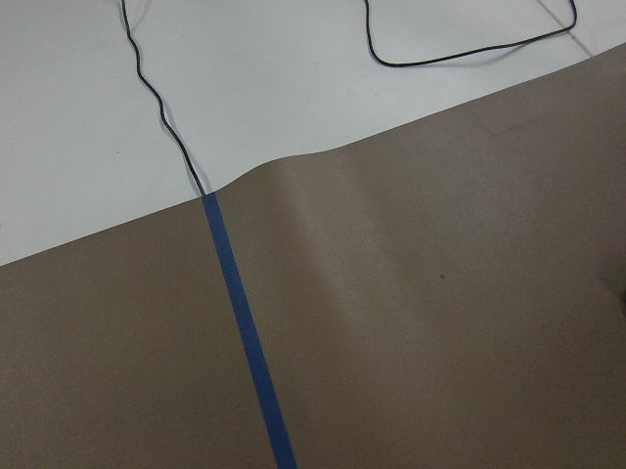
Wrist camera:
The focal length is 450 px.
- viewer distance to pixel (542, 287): 10.5 in
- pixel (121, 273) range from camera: 11.8 in
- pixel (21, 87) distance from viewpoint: 21.6 in
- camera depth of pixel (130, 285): 11.6 in
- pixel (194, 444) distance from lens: 9.7 in
